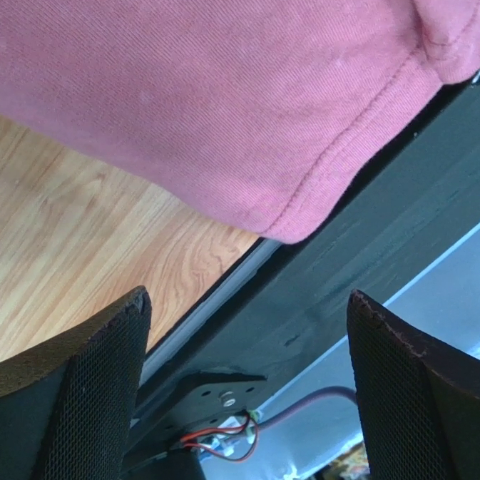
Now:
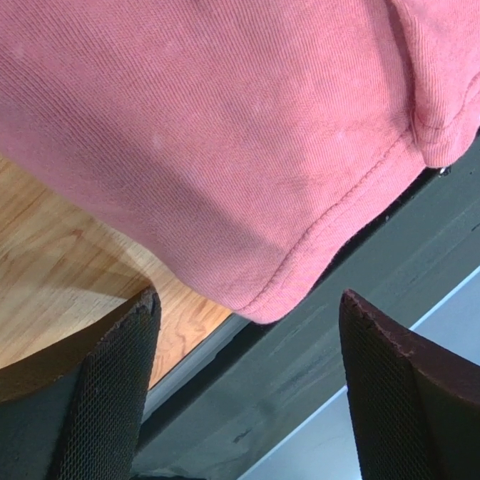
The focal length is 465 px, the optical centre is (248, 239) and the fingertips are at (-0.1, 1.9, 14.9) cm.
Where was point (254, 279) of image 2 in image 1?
[270, 205]
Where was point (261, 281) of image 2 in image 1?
[278, 207]
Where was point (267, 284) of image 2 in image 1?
[284, 209]
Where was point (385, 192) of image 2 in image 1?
[400, 113]
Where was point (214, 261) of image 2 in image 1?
[225, 193]
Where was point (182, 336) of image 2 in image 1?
[217, 256]
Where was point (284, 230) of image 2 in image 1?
[295, 158]
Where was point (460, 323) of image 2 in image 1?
out of view
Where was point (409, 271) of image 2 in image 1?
[449, 184]
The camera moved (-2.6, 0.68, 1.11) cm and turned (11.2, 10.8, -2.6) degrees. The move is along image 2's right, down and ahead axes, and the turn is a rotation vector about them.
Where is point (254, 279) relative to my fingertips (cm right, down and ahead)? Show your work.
Same point in image 1: (270, 205)
Lens distortion: small
With the camera's turn undone = (270, 205) rotated by (-11.2, -10.8, 2.6) degrees = (181, 296)
Parallax in x = 181 - 254 = -73 px
Pixels from centre = 181 - 248 = -67 px
Depth = (focal length * move right - pixels from centre * move ahead) / parallax = (465 * (-2.6) - (-67) * 1.11) / (-73) = (-1209 - (-74.37)) / (-73) = -1134.63 / (-73) = 15.5 cm
Right of the camera = (x - centre x) * depth / focal length = (254 - 248) * 15.5 / 465 = 0.2 cm
Down from the camera = (y - centre y) * depth / focal length = (279 - 239) * 15.5 / 465 = 1.3 cm
From the fingertips = (right, down, depth) - fingertips = (0.2, 1.3, 15.5) - (-0.1, 1.9, 14.9) = (0.3, -0.6, 0.6) cm
If I closed now, would that point be between the fingertips? maybe
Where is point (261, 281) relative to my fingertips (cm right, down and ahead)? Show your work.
Same point in image 1: (278, 207)
Lens distortion: small
With the camera's turn undone = (278, 207) rotated by (-11.2, -10.8, 2.6) degrees = (189, 298)
Parallax in x = 189 - 261 = -72 px
Pixels from centre = 189 - 248 = -59 px
Depth = (focal length * move right - pixels from centre * move ahead) / parallax = (465 * (-2.6) - (-59) * 1.11) / (-72) = (-1209 - (-65.49)) / (-72) = -1143.51 / (-72) = 15.9 cm
Right of the camera = (x - centre x) * depth / focal length = (261 - 248) * 15.9 / 465 = 0.4 cm
Down from the camera = (y - centre y) * depth / focal length = (281 - 239) * 15.9 / 465 = 1.4 cm
From the fingertips = (right, down, depth) - fingertips = (0.4, 1.4, 15.9) - (-0.1, 1.9, 14.9) = (0.5, -0.5, 1.0) cm
If I closed now, would that point be between the fingertips? maybe
